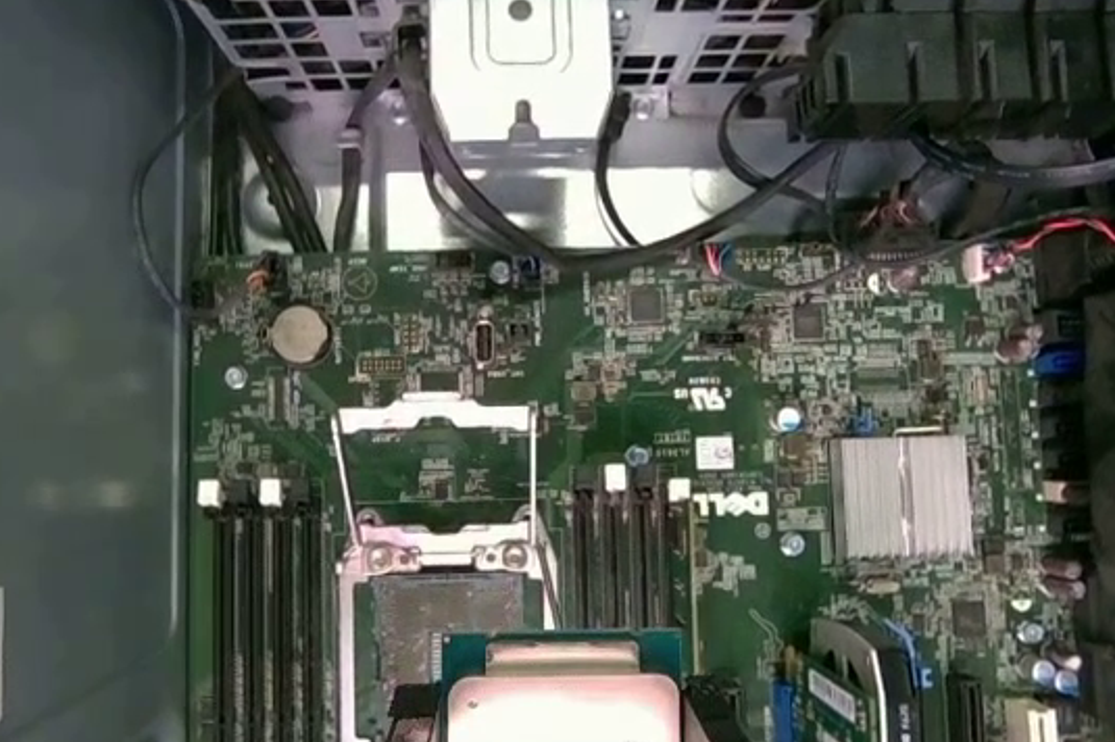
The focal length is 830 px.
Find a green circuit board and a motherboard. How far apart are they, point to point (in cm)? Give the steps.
Green circuit board: pixel (692, 382), depth ≈ 29.4 cm
Motherboard: pixel (447, 440), depth ≈ 29.1 cm
Gap across the image ≈ 8.9 cm
Depth gap = 29.4 - 29.1 = 0.3 cm
Total distance = sqrt(gap across the image^2 + depth gap^2) = sqrt(8.9^2 + 0.3^2) = 8.9 cm
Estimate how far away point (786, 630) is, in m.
0.287
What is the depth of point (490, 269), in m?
0.295
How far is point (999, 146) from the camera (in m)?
0.288
